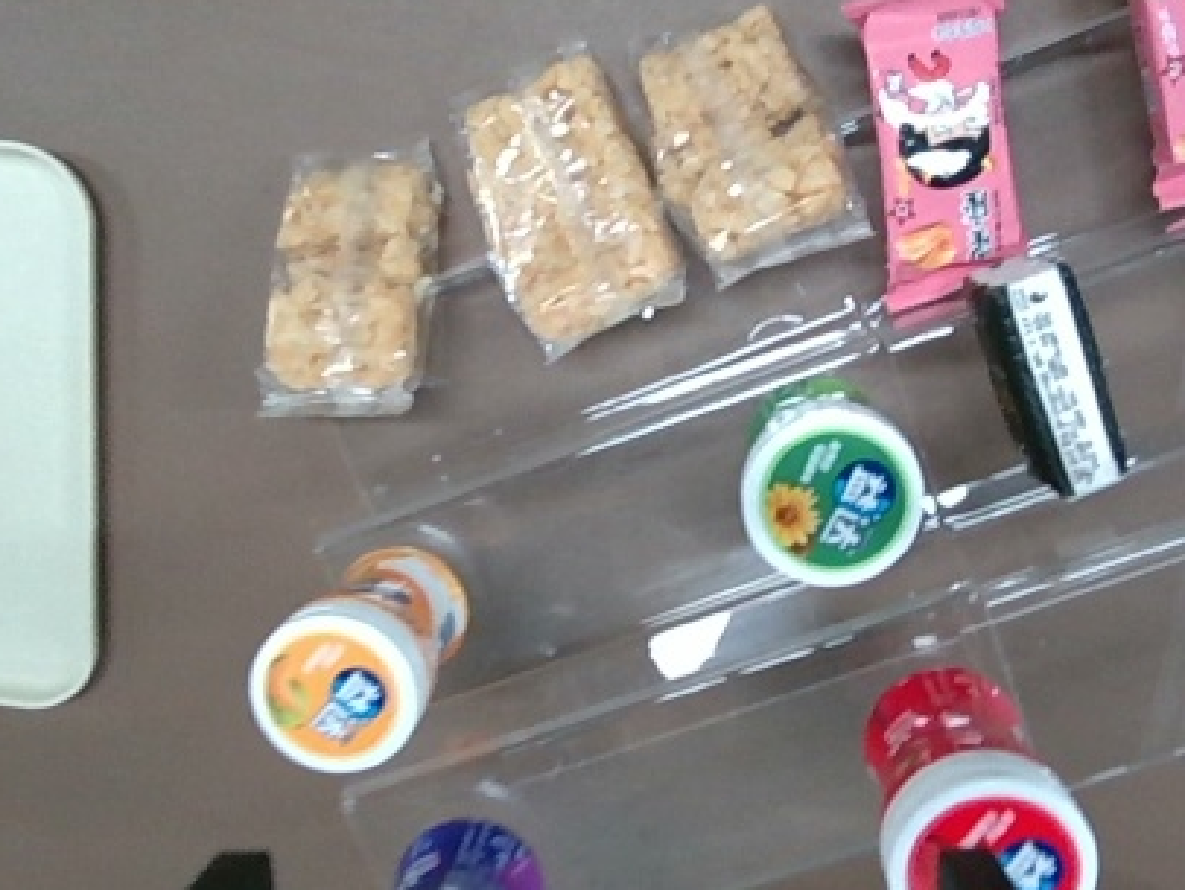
Operator: Not the length, the width: how wide is the green label seen at column 833, row 503?
Robot: 1.6 inches.
